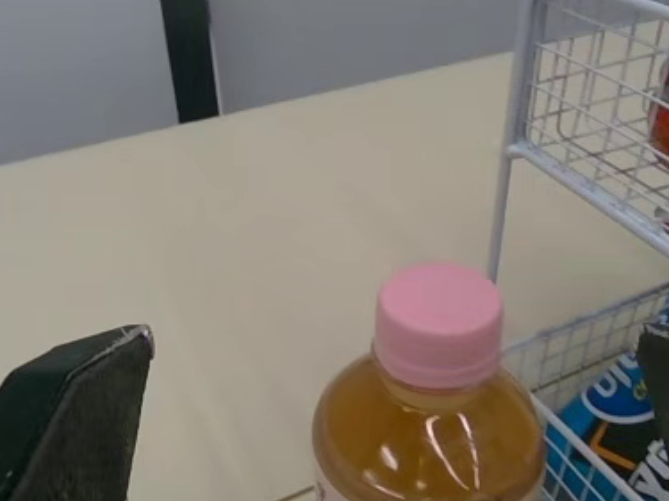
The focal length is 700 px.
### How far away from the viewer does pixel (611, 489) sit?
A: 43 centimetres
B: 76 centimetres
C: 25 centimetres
C: 25 centimetres

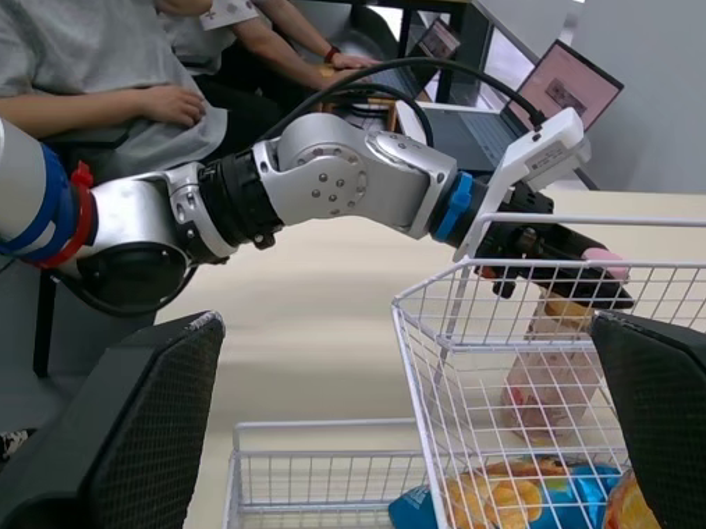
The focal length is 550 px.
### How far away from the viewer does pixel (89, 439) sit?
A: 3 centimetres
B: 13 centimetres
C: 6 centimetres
C: 6 centimetres

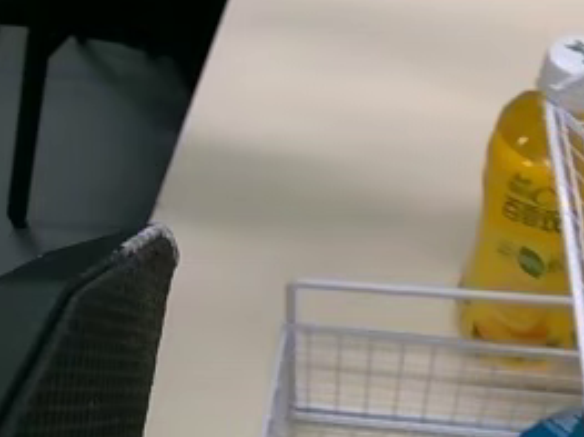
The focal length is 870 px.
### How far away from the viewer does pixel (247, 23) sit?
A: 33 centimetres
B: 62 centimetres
B: 62 centimetres

